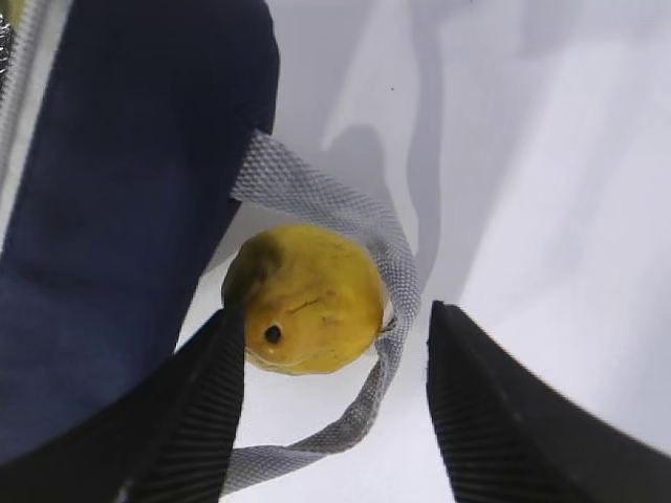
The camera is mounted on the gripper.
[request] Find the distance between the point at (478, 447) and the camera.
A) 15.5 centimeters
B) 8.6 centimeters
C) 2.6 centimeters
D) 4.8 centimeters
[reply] B)
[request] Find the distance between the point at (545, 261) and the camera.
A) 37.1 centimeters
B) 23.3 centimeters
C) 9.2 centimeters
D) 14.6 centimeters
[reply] B)
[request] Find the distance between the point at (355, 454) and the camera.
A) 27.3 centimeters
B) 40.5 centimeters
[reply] A)
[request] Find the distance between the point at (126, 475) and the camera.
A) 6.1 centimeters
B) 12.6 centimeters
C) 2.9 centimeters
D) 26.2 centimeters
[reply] A)
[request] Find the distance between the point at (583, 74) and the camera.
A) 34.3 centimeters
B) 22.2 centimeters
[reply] B)
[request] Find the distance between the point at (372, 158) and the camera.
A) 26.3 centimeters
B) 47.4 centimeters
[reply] A)
